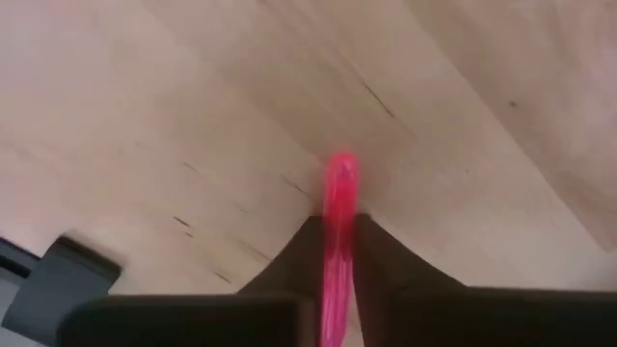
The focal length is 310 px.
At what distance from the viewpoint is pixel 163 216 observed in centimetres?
10.6

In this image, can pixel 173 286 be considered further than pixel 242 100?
Yes

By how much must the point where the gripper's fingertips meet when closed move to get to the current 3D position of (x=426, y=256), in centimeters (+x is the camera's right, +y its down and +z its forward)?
(3.4, 1.1, 0.5)

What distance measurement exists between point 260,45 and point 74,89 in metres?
0.054

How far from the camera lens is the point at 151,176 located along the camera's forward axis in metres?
0.099

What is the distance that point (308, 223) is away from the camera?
0.322 feet

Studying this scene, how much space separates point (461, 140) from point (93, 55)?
0.106m

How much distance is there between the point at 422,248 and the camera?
0.370 feet

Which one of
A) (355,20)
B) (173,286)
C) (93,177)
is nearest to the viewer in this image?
(355,20)

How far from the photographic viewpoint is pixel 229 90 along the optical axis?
0.285 ft

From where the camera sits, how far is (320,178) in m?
0.100

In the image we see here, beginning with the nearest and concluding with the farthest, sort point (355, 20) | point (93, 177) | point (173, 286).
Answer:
point (355, 20)
point (93, 177)
point (173, 286)

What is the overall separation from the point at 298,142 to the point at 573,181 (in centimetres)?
9.0

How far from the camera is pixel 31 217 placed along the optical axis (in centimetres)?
10.6

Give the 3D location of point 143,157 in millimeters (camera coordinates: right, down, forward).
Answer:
(-50, -6, 96)

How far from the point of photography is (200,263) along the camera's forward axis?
0.116 metres

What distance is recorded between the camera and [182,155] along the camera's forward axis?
96 millimetres

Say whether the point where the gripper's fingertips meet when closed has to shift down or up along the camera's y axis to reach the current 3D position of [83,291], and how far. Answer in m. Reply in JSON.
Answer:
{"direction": "down", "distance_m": 0.023}

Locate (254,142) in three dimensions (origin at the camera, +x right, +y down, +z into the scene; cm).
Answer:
(-1.5, -1.0, 9.4)

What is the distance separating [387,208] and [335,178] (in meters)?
0.021

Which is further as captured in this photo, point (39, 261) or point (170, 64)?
point (39, 261)

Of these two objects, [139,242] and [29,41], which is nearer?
[29,41]

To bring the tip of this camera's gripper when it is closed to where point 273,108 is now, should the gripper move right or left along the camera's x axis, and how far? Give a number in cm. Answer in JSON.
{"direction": "left", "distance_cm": 2.0}

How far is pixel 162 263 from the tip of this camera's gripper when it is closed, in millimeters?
66

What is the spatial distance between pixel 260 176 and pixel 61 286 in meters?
0.083

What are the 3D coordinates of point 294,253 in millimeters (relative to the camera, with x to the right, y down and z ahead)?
(-3, 18, 76)
